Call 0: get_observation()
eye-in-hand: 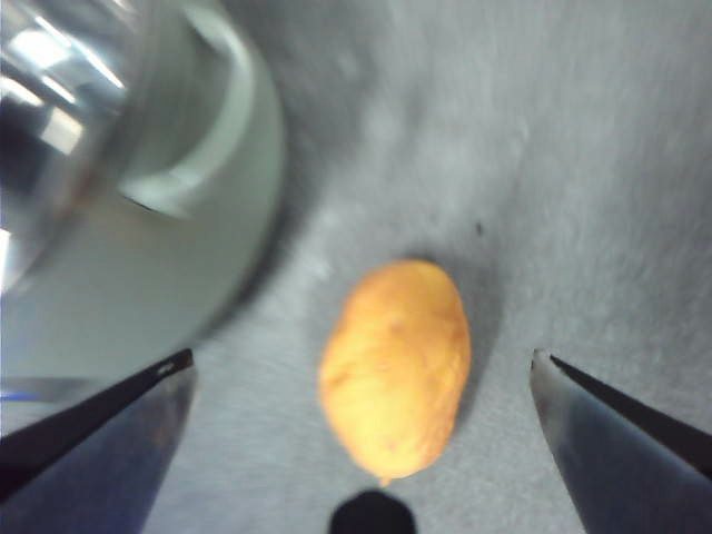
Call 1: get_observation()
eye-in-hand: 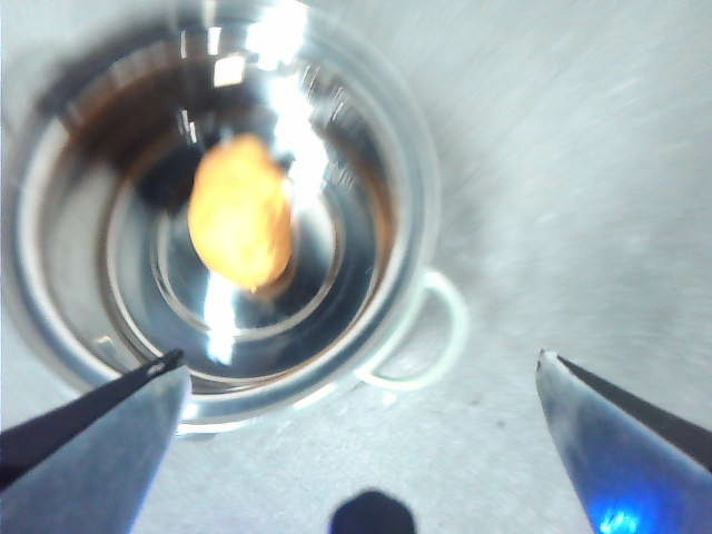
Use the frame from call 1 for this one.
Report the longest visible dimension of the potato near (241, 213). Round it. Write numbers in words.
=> Ten centimetres.
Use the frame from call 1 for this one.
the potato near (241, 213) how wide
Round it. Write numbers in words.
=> Six centimetres.
